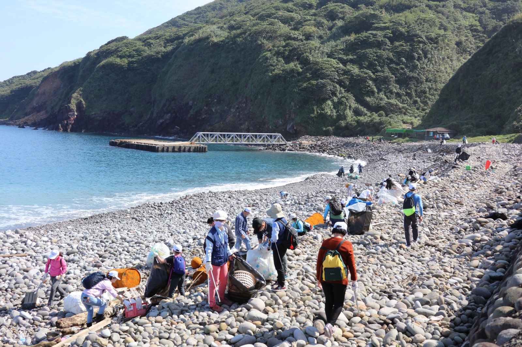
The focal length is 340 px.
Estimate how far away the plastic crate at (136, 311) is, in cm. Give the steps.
Edges: (124, 311), (145, 308)
True span ≈ 38.0 cm
Span in the image = √((145 − 124)² + (311 − 308)²) = 21 px
Depth = focal length × true span / span in the image = 340 × 38.0 / 21 = 615.2 cm
